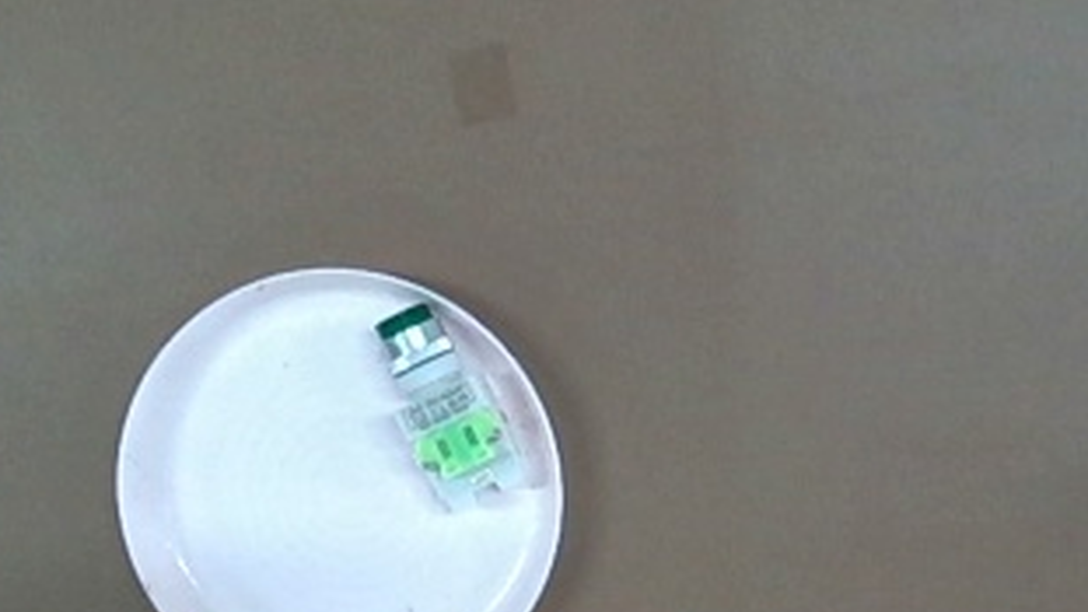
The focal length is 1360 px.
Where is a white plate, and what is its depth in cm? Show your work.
Pixel: (288, 533)
Edge pixels: (120, 489), (561, 489)
Size in pixels = 561 - 120 = 441 px
Actual size: about 18.5 cm
Depth = focal length * actual size / size in pixels = 1360 * 18.5 / 441 = 57.1 cm
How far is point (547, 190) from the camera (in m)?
0.554
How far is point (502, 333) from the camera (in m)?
0.563
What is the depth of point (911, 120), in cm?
54.6
